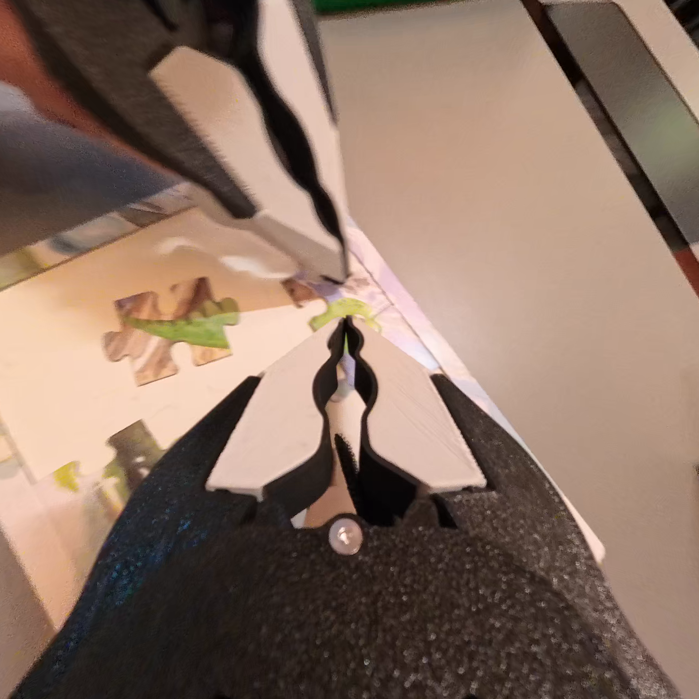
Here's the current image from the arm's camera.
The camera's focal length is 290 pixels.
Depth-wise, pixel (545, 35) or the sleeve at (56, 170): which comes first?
That's the sleeve at (56, 170).
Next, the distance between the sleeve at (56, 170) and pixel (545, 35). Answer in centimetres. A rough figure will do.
It comes to 40cm.
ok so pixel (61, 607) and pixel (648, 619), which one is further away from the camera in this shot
It would be pixel (648, 619).
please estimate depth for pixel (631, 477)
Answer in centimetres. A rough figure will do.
Estimated at 17cm.
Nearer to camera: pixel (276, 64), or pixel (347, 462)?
Going with pixel (276, 64).
